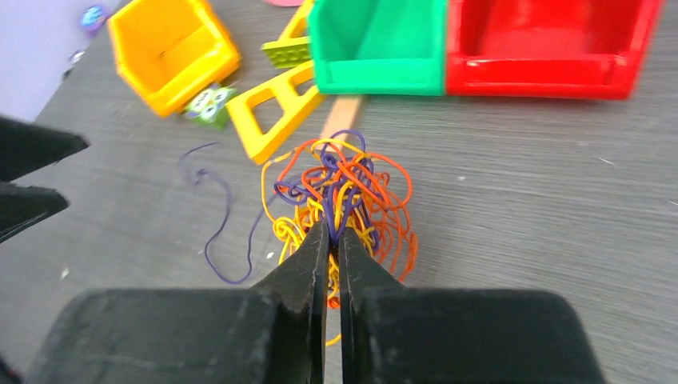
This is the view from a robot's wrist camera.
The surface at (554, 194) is 0.0 centimeters above the table.
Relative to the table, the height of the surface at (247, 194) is 0.0 centimeters.
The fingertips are 12.4 centimeters off the table.
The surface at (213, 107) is 1.8 centimeters above the table.
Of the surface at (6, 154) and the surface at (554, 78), the surface at (6, 154) is higher.
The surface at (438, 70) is 4.2 centimeters above the table.
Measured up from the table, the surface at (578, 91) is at 3.0 centimeters.
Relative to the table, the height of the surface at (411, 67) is 4.2 centimeters.
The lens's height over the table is 25.5 centimeters.
